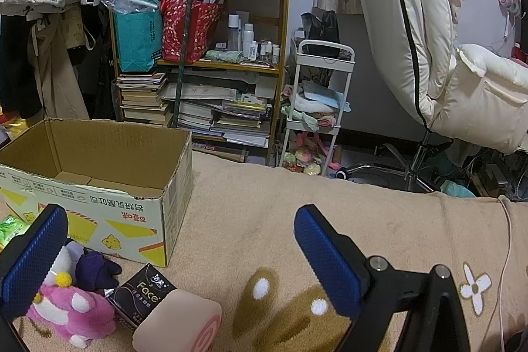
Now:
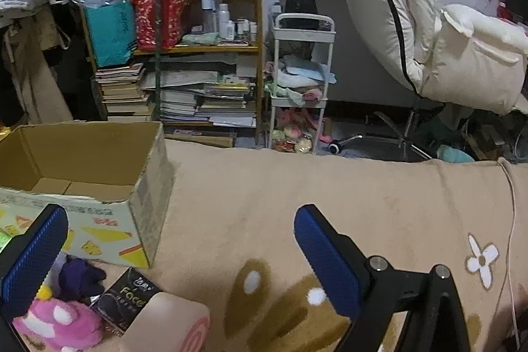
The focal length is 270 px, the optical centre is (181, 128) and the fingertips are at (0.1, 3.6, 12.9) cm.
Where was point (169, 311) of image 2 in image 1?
[187, 305]
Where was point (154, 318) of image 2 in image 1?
[170, 311]
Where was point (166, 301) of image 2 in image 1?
[183, 296]
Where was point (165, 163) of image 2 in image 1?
[189, 170]
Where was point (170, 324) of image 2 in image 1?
[186, 317]
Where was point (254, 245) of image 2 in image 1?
[264, 254]
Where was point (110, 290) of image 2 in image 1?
[127, 284]
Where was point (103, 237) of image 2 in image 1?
[127, 232]
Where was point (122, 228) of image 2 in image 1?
[149, 224]
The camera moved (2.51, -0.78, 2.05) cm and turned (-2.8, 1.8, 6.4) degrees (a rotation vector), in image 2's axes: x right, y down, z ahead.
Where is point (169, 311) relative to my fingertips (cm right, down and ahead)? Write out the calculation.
Same point in image 1: (187, 305)
Lens distortion: too large to triangulate
Depth ≈ 20.0 cm
Right of the camera ≈ -1.0 cm
Down from the camera ≈ 16.2 cm
From the fingertips = (right, down, depth) - fingertips = (-1.0, 16.2, 20.0) - (0.1, 3.6, 12.9) = (-1.1, 12.6, 7.1) cm
If I closed now, would that point be between the fingertips? no
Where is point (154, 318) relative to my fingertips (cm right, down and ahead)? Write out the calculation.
Same point in image 1: (170, 311)
Lens distortion: too large to triangulate
Depth ≈ 19.3 cm
Right of the camera ≈ -2.4 cm
Down from the camera ≈ 16.7 cm
From the fingertips = (right, down, depth) - fingertips = (-2.4, 16.7, 19.3) - (0.1, 3.6, 12.9) = (-2.5, 13.1, 6.4) cm
If I closed now, would that point be between the fingertips? no
